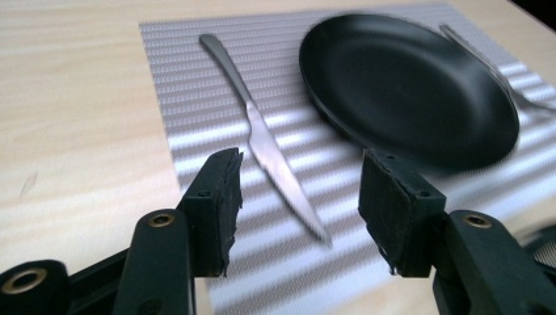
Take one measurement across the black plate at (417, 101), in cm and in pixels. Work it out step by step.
Physical size ≈ 20.5 cm
Edge pixels: (301, 55), (518, 128)
Size in pixels = √((518 - 301)² + (128 - 55)²) = 229 px
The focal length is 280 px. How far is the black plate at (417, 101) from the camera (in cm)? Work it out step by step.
Distance = focal length × physical size / size in pixels = 280 × 20.5 / 229 = 25.1 cm
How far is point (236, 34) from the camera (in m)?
0.303
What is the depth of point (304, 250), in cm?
18.5
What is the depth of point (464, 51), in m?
0.302
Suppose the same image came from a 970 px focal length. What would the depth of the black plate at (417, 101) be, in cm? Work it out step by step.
Distance = focal length × physical size / size in pixels = 970 × 20.5 / 229 = 86.8 cm
